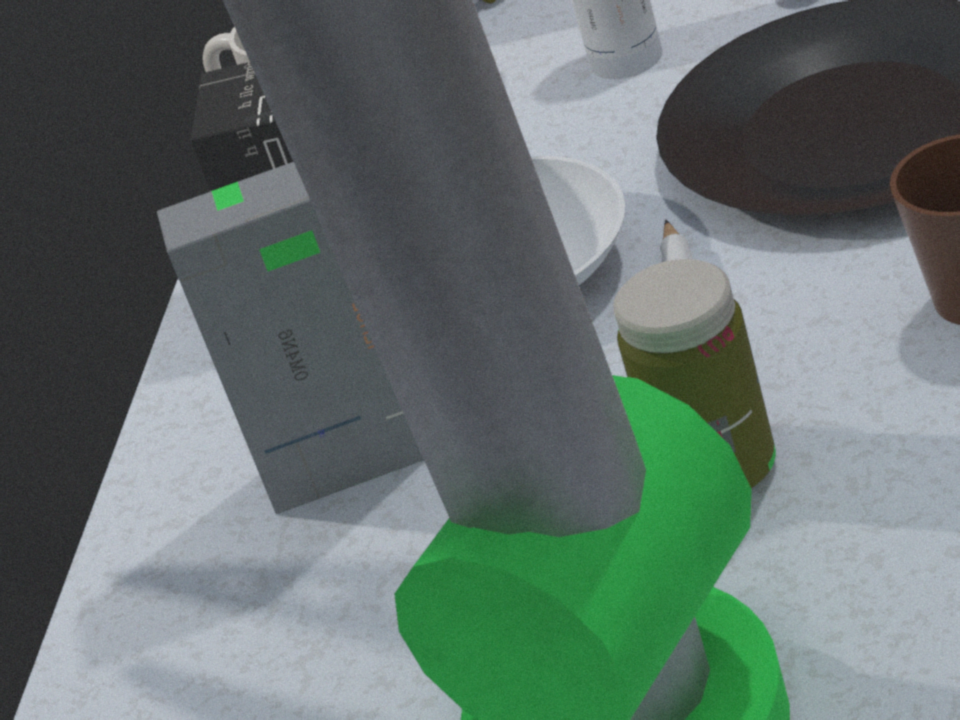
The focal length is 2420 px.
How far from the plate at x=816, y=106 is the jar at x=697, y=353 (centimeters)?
34.7

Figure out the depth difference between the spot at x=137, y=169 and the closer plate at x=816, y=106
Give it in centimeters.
184.1

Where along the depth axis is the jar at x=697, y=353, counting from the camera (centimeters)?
110.8

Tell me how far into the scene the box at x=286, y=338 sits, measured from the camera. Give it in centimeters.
118.9

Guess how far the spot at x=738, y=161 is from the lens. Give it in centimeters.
138.1

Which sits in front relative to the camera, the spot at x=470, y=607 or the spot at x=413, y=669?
spot at x=470, y=607

